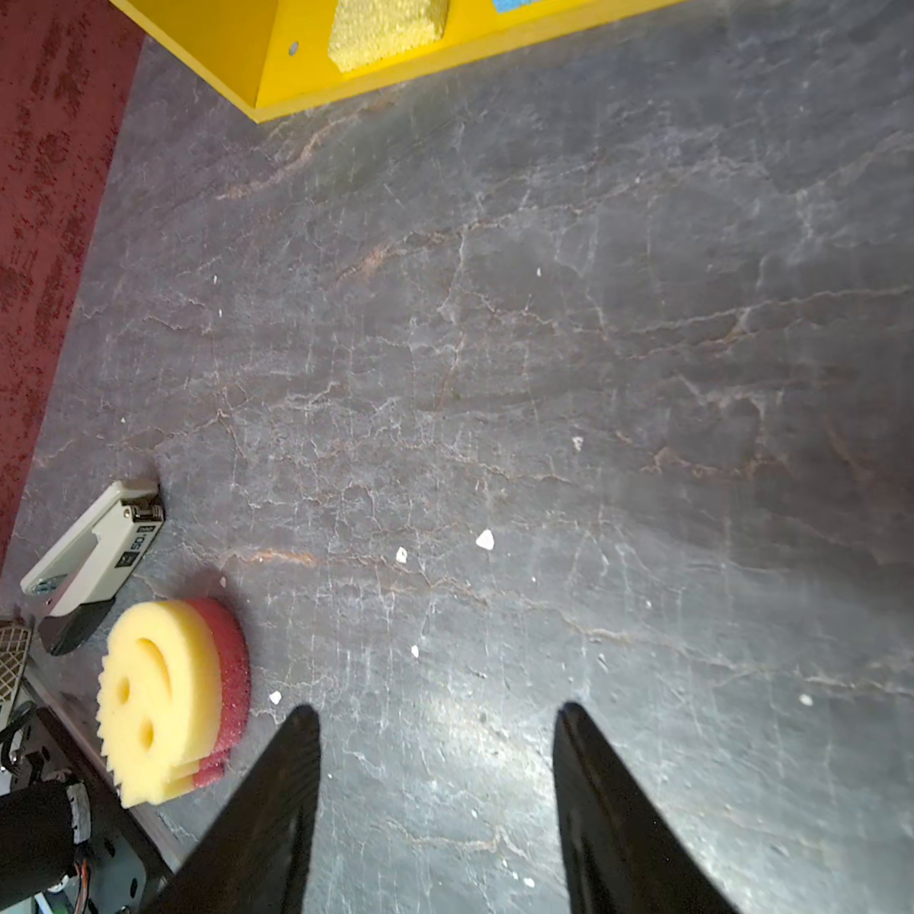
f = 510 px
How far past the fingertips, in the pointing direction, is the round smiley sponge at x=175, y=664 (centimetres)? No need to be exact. 14 centimeters
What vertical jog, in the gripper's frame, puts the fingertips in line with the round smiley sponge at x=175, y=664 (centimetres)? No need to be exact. 14 centimeters down
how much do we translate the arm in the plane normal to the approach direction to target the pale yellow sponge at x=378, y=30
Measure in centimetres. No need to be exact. 3 centimeters left and 16 centimeters up
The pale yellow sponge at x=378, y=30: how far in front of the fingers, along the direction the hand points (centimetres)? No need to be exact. 30 centimeters
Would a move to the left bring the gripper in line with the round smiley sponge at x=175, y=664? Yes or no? yes
